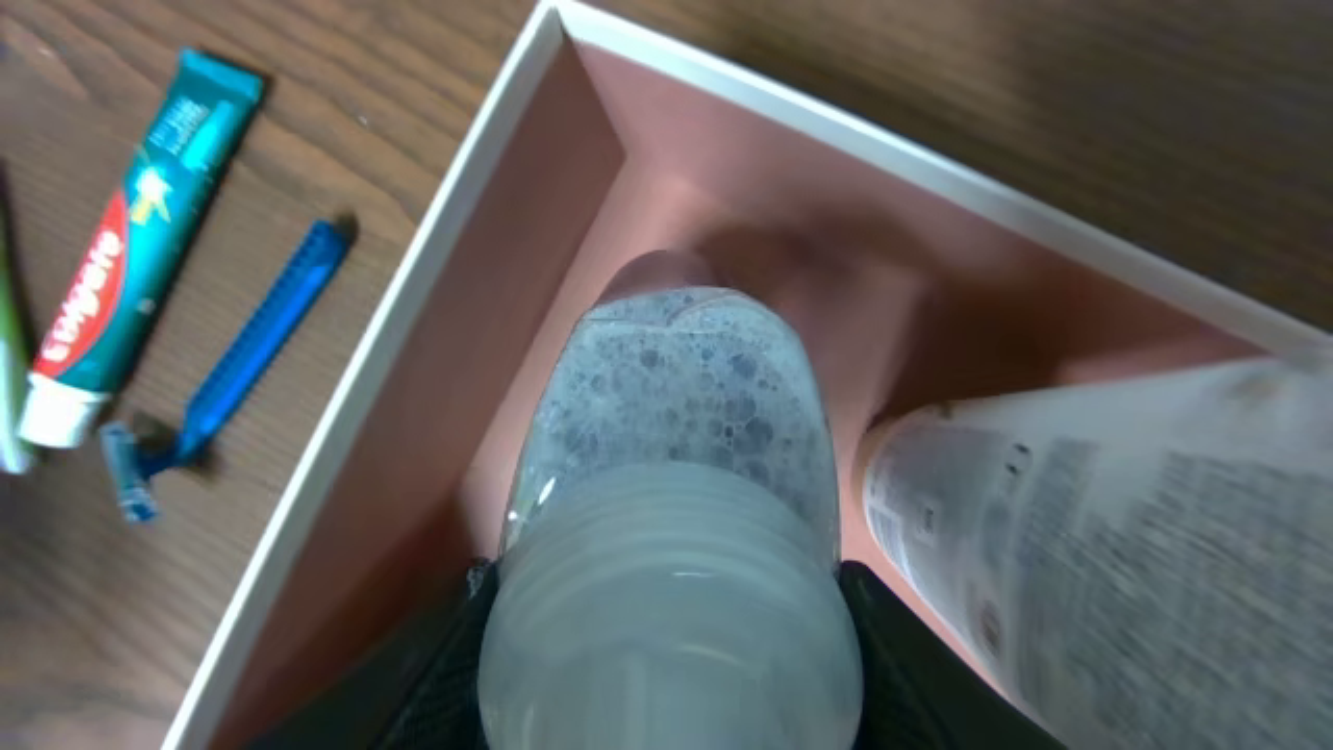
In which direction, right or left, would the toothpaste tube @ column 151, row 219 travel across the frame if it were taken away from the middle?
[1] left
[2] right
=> 1
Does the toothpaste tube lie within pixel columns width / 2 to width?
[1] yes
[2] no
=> 2
